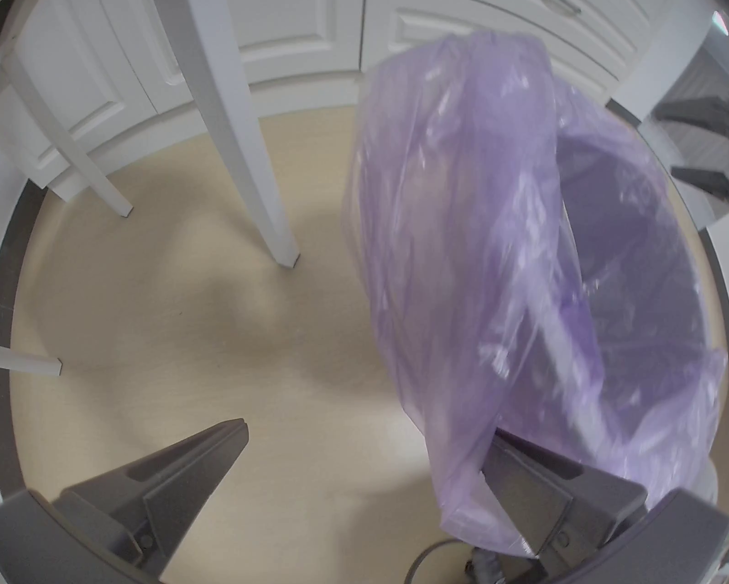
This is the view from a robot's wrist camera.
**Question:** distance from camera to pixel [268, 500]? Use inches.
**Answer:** About 8.2 in

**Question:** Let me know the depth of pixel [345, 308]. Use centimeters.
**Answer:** About 30.0 cm

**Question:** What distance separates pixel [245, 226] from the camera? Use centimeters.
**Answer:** About 32.7 cm

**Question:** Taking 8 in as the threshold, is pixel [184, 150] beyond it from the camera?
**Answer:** Yep

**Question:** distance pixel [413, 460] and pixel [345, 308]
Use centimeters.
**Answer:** About 20.9 cm

